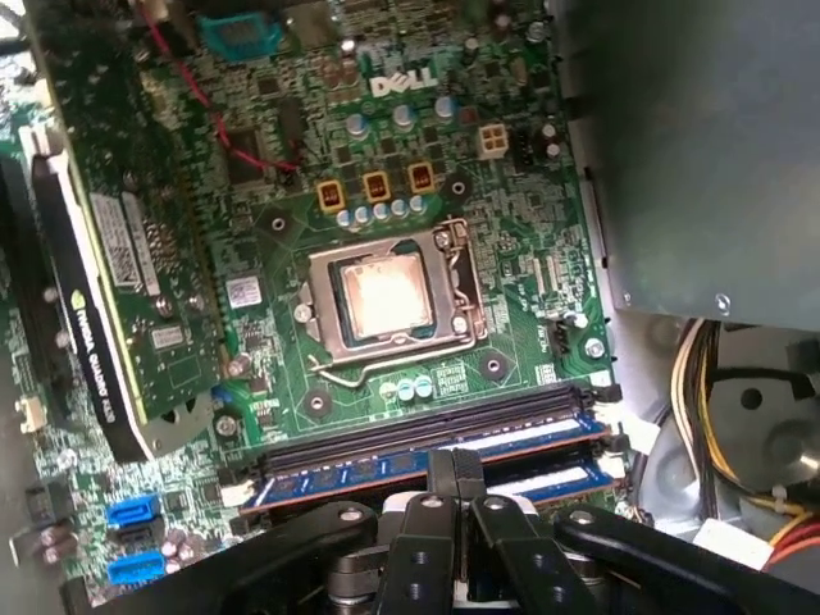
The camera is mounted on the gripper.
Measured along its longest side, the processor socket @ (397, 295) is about seven centimetres.
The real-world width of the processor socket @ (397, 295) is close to five centimetres.
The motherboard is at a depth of twenty-one centimetres.
